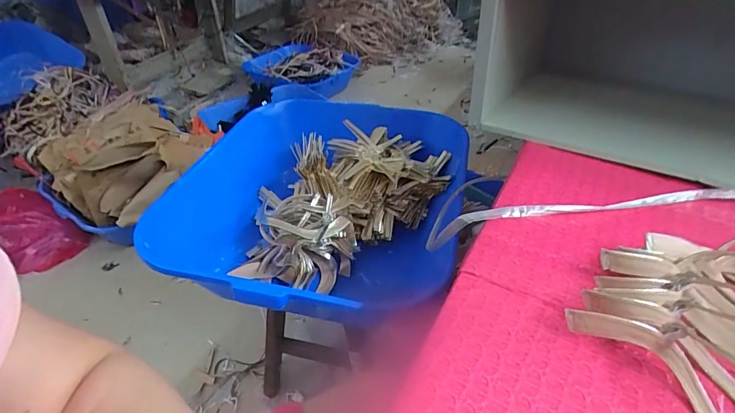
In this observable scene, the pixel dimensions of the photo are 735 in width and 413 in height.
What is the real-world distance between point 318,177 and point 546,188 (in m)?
0.51

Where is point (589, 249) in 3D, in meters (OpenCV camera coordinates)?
(0.234, 0.045, 0.443)

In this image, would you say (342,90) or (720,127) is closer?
(720,127)

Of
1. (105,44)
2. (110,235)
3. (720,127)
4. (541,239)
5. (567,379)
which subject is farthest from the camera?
(105,44)

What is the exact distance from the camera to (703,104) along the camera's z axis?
2.191ft

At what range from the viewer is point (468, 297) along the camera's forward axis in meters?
0.40

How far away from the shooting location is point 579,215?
0.48m

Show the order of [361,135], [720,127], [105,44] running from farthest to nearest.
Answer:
[105,44] → [361,135] → [720,127]

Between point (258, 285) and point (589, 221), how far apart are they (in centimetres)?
42.8

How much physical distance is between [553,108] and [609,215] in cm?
35.9

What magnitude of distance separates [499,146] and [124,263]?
5.683ft

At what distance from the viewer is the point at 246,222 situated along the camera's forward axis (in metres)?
0.92

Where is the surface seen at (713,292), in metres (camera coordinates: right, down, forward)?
(0.277, 0.069, 0.337)

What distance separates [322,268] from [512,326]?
0.49 meters

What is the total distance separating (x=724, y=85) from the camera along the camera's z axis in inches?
25.16

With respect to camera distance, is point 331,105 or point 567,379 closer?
point 567,379

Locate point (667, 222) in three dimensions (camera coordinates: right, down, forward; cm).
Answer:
(34.3, 1.8, 48.1)

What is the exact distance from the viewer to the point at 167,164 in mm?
1445

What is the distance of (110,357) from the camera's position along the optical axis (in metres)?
0.26

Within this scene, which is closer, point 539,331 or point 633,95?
point 539,331

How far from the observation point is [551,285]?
40.2 centimetres

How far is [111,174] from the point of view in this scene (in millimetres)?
1386

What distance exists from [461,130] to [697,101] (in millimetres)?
435
